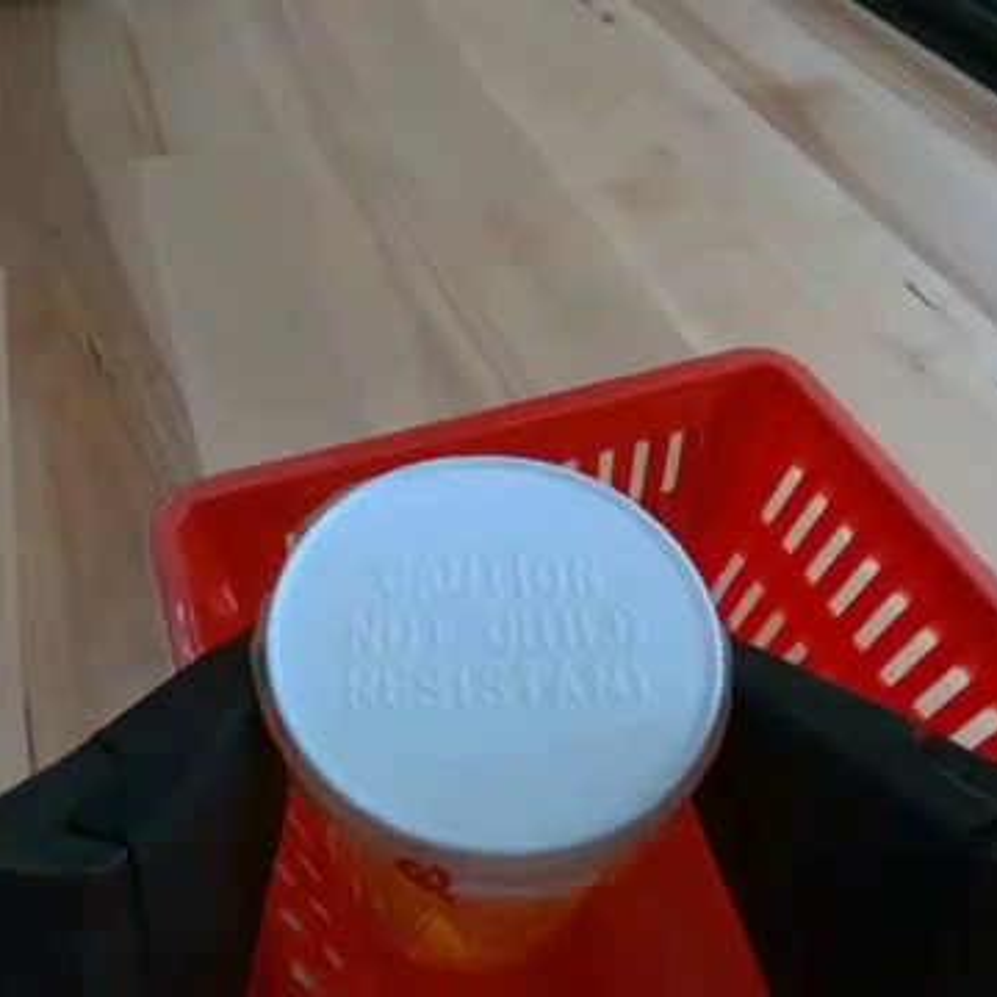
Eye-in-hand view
- Given a maximum jaw aperture of 100 mm, is the white cap near (494, 663) narrow enough to be grasped between the jaws? (Y/N)
- Y
- Direction check: does moving the slotted red basket near (851, 582) to the white cap near (494, 663) mean going left or right in the image?
- left
- Is the slotted red basket near (851, 582) at a smaller or larger distance from the camera than the white cap near (494, 663)? Say closer or farther.
- farther
